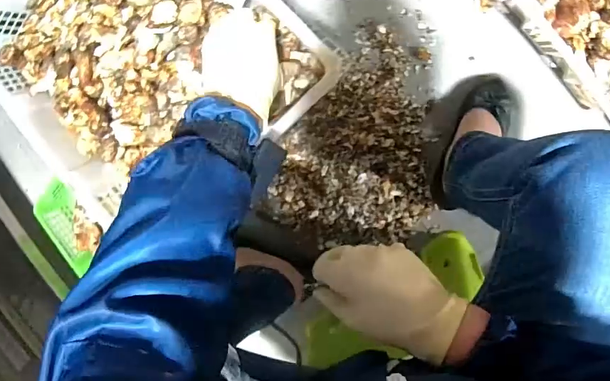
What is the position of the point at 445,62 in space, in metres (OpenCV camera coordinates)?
(0.238, -0.227, 0.710)

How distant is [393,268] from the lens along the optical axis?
1.152 ft

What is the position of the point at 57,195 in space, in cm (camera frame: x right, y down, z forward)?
(-55.5, -0.6, 87.3)

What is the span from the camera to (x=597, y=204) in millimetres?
261

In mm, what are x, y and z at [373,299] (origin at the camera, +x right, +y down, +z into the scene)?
(55, 87, 341)

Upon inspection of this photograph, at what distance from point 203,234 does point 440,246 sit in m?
0.533

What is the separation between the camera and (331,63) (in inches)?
17.08

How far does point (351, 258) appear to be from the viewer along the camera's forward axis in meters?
0.366

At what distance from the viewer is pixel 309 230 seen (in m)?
0.825

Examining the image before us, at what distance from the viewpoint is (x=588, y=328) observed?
0.940 ft

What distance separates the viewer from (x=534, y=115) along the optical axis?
0.681 metres

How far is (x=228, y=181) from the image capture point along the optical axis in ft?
1.166

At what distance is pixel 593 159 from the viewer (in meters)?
0.271
